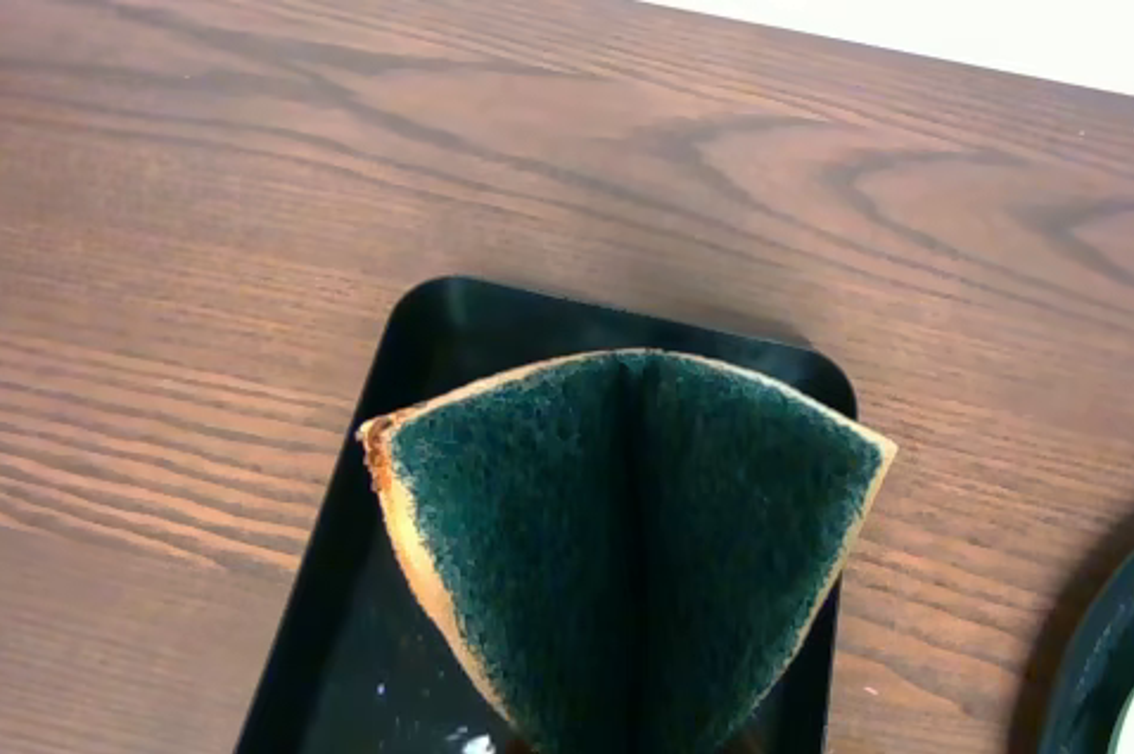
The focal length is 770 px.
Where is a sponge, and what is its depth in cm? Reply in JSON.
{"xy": [627, 494], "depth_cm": 7.7}
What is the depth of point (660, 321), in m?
0.332
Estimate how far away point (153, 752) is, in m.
0.276
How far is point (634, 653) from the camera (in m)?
0.073
